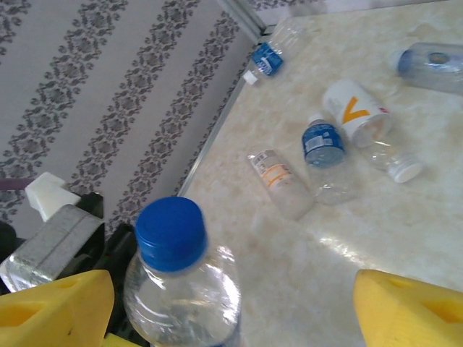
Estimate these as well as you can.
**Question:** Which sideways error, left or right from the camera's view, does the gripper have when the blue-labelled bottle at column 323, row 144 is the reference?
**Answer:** Left

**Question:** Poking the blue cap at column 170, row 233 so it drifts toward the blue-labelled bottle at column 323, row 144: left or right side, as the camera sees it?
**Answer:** Left

